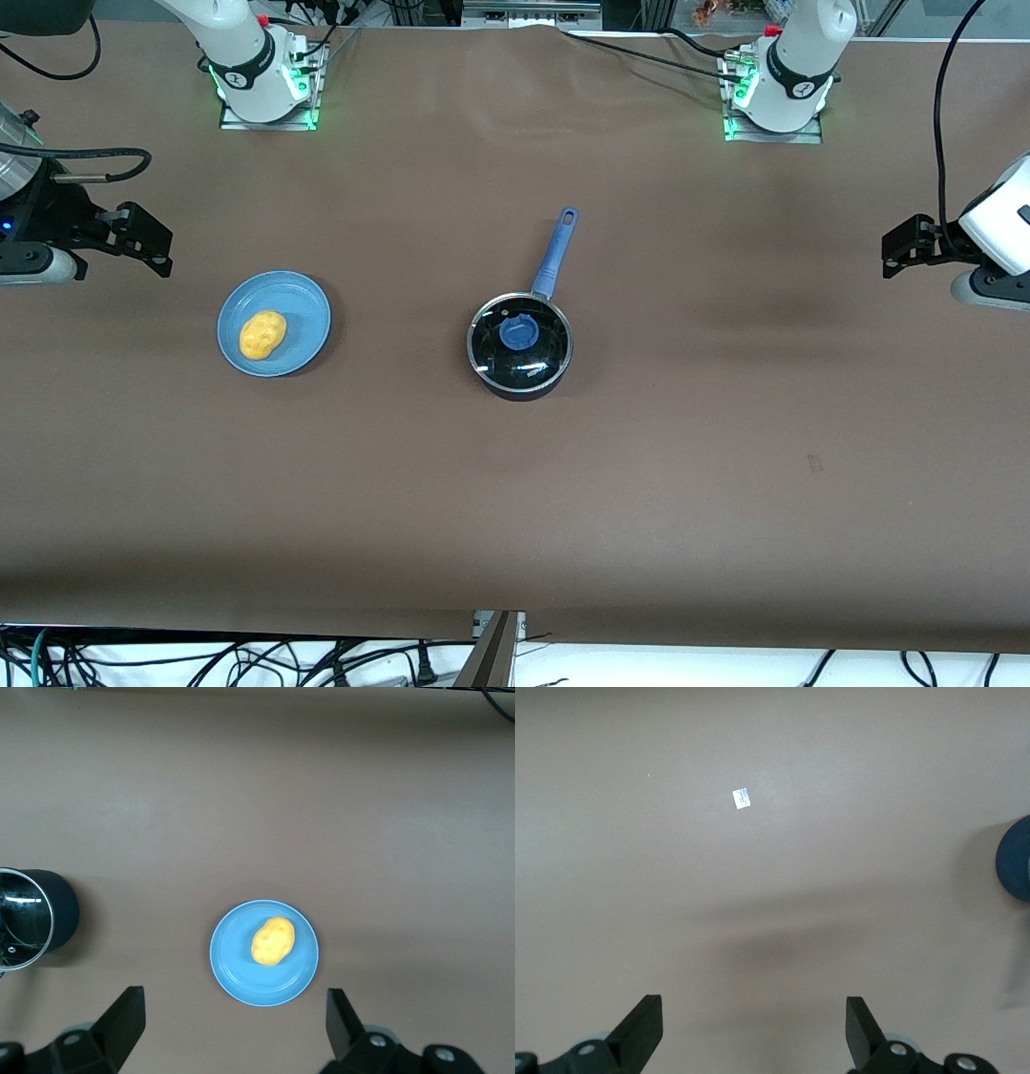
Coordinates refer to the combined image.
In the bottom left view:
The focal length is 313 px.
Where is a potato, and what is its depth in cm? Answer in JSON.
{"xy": [274, 940], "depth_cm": 54.1}
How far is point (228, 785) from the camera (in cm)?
57.5
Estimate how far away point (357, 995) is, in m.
0.597
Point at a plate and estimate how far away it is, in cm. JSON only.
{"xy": [241, 977], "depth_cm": 59.0}
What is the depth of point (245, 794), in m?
0.575
